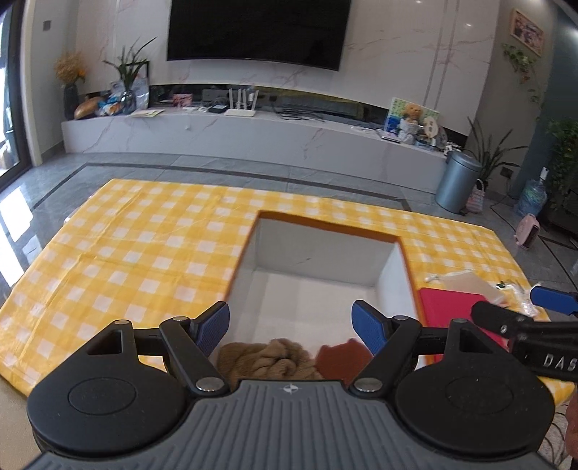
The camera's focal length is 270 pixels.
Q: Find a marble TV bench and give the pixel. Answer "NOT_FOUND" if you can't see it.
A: (253, 133)
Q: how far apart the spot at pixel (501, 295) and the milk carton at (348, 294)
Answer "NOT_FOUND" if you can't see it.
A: NOT_FOUND
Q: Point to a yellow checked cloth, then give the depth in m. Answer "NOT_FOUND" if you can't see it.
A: (137, 253), 0.43 metres
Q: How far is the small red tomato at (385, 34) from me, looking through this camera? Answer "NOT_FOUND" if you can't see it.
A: NOT_FOUND
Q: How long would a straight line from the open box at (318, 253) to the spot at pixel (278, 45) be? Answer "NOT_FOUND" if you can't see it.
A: 1.59 metres
